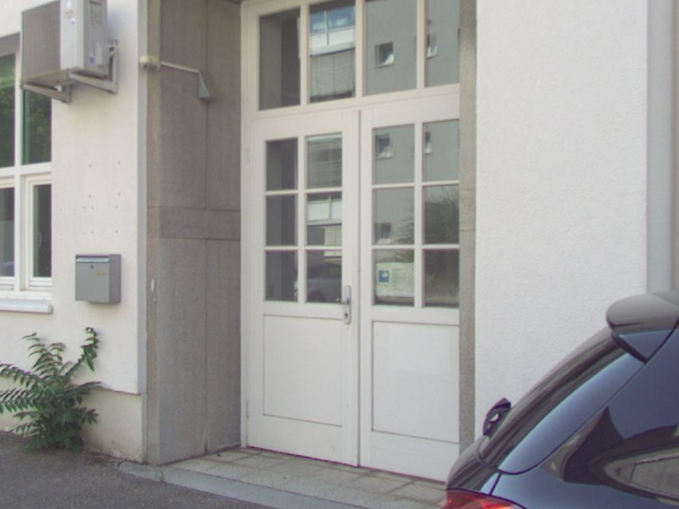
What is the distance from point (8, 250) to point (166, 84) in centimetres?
248

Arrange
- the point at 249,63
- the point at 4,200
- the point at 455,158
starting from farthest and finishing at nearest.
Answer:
the point at 455,158, the point at 4,200, the point at 249,63

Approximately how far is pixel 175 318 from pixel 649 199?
3061mm

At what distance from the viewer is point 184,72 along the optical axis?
224 inches

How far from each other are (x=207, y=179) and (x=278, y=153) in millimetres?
715

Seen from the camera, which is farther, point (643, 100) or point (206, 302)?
point (206, 302)

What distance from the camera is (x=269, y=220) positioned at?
608 centimetres

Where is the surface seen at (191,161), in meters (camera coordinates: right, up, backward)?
(-1.04, 0.63, -5.75)

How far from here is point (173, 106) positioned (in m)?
5.64

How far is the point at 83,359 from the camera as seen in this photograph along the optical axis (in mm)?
5836

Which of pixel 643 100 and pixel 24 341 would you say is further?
pixel 24 341

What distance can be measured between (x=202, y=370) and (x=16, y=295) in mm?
2047

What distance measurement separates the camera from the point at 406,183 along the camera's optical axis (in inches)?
215

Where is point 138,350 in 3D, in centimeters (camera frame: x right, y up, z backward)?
(-136, -63, -554)

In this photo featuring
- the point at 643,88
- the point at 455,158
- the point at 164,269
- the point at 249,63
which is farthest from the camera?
the point at 455,158

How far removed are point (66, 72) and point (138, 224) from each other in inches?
44.0

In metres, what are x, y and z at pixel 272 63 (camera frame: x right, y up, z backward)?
(-0.52, 1.39, -6.29)

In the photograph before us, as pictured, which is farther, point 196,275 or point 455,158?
point 455,158

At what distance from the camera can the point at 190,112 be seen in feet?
18.8

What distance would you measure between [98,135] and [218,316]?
1.51 m

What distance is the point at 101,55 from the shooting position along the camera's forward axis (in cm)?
541

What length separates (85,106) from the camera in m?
5.84

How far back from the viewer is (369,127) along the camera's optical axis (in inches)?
220
